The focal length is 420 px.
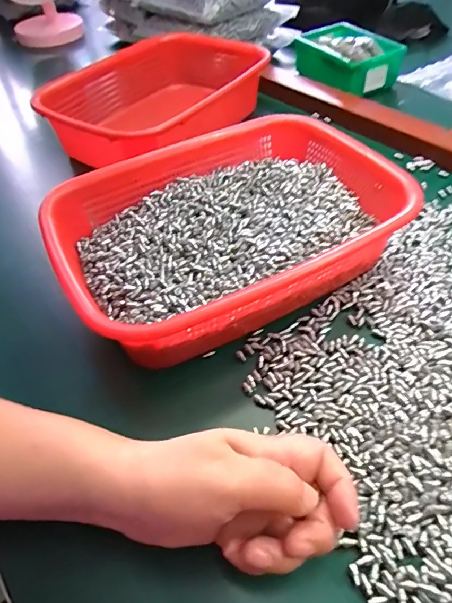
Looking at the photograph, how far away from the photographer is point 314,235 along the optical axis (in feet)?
1.16

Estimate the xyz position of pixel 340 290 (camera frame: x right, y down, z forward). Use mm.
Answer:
(99, -9, 363)

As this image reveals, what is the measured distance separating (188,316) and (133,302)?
0.07m

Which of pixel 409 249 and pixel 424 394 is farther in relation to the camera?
pixel 409 249

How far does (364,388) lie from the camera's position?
0.982 ft

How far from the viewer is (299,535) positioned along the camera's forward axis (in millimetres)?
203

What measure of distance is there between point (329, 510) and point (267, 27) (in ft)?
2.51

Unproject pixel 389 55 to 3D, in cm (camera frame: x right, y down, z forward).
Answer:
(23.0, -34.6, 59.0)

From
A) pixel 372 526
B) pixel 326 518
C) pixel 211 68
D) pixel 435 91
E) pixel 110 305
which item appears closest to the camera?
pixel 326 518

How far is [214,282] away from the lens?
33.9 cm

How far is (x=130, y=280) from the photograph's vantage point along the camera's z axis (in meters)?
0.33

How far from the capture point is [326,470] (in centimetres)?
22.2

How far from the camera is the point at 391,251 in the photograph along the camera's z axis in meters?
0.39

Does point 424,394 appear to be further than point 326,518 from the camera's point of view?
Yes

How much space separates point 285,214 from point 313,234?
0.121ft

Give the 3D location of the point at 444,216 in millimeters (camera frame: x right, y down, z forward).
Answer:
(220, -86, 422)

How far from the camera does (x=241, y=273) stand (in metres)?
0.35

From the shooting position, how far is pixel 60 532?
0.24 metres

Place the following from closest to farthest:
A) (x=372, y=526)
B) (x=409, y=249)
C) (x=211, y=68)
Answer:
(x=372, y=526) → (x=409, y=249) → (x=211, y=68)

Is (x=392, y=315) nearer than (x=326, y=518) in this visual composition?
No

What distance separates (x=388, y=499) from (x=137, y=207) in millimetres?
313

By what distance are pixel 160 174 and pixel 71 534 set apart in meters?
0.31

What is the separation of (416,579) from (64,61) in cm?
103.1
